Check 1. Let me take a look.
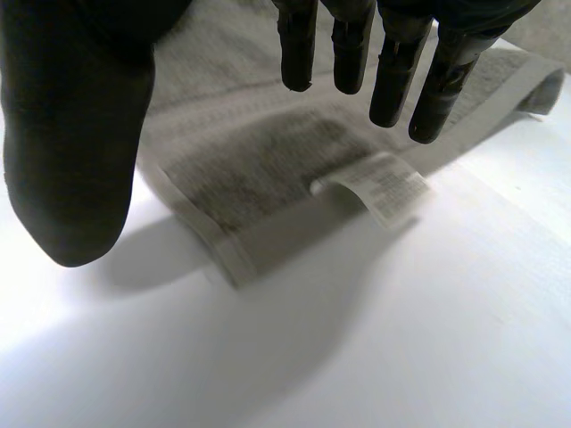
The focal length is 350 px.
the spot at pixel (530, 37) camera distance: 0.611 meters
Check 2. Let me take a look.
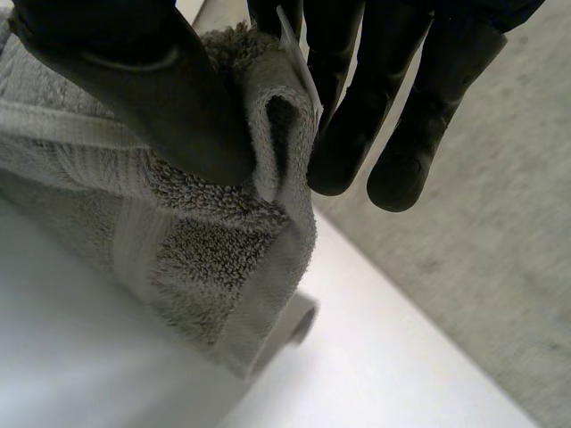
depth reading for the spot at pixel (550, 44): 0.501 meters
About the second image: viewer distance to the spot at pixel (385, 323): 0.527 meters
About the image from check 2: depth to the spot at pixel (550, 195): 0.514 meters
